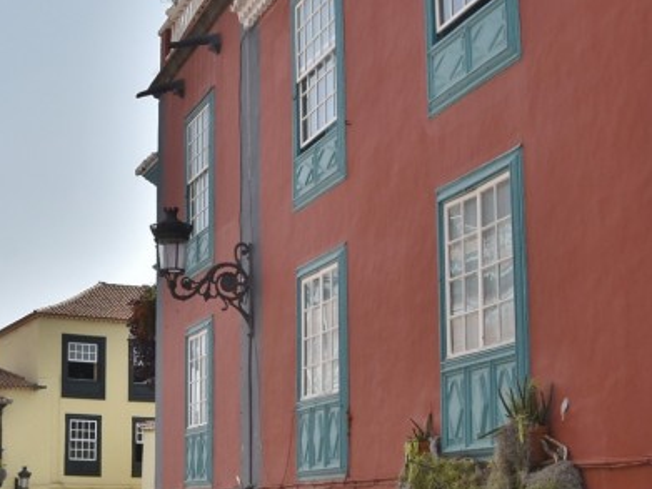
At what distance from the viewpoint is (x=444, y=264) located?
35.2ft

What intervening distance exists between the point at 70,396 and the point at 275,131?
3006 centimetres

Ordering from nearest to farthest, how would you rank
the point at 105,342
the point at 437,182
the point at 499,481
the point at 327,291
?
the point at 499,481
the point at 437,182
the point at 327,291
the point at 105,342

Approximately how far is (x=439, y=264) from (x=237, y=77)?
601cm

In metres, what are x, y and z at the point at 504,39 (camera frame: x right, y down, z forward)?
(1.29, -1.49, 10.03)

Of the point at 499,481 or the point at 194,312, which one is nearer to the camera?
the point at 499,481

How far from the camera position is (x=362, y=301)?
12.2 meters

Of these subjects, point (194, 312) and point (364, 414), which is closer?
point (364, 414)

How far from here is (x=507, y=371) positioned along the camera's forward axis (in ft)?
31.8

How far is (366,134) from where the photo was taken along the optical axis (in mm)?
12282

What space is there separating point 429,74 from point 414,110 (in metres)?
0.36

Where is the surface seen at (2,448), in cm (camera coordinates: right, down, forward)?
(-1016, 640, 4167)

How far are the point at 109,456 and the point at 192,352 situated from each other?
27.0 metres

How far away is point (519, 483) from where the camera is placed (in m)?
9.04

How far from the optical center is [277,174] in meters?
14.6

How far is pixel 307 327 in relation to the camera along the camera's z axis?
537 inches

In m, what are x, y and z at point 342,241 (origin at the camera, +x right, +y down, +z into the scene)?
(0.15, -0.03, 12.71)

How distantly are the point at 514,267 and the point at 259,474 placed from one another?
5.76m

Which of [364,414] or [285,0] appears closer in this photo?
[364,414]

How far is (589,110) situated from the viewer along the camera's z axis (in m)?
8.86

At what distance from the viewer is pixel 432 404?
10.7 metres

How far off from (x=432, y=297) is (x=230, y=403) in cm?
529

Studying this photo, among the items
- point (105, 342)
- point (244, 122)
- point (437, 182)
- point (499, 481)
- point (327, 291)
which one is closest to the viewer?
point (499, 481)
